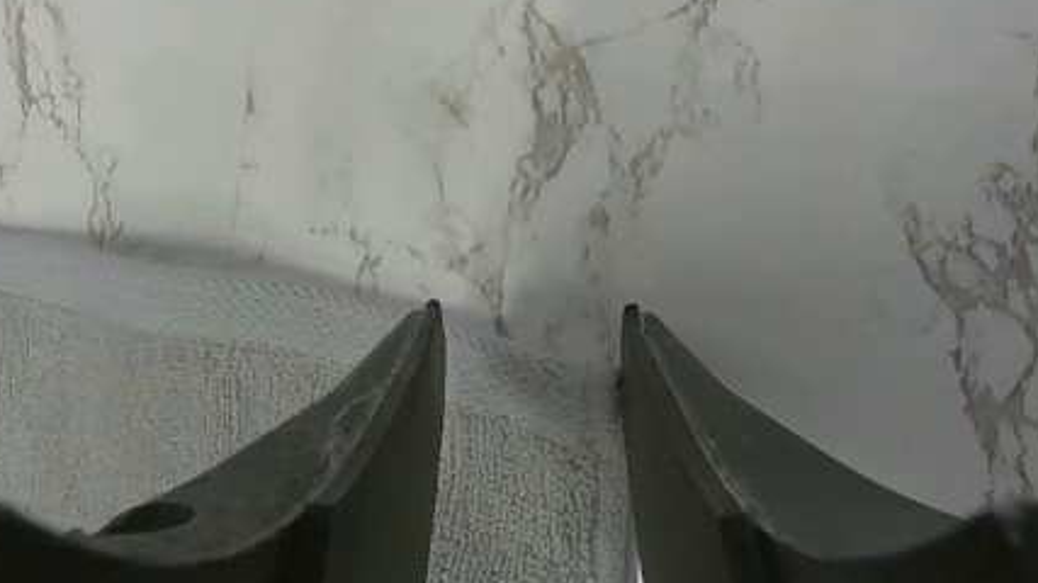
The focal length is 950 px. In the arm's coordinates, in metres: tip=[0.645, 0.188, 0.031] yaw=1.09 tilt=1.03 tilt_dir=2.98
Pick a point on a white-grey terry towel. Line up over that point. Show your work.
White-grey terry towel: pixel (42, 372)
Spot straight below the gripper: (565, 332)
Gap right in the image ≈ -0.140 m
Gap up in the image ≈ -0.012 m
Image right, in the arm's axes = (cos(yaw), sin(yaw)) = (cos(1.09), sin(1.09)) = (0.462, 0.887)
Image up, in the arm's axes = (-sin(yaw), cos(yaw)) = (-0.887, 0.462)
Move = gap right × image right + gap up × image up = -0.140 × (0.462, 0.887) + (-0.012) × (-0.887, 0.462) = (-0.054, -0.130) m
Target = tip + move = (0.645, 0.188) + (-0.054, -0.130) = (0.591, 0.058) m
Distance to move = √((-0.054)² + (-0.130)²) = 0.141 m
Already lined up (within 0.02 m)? 0.141 ≥ 0.02, so no
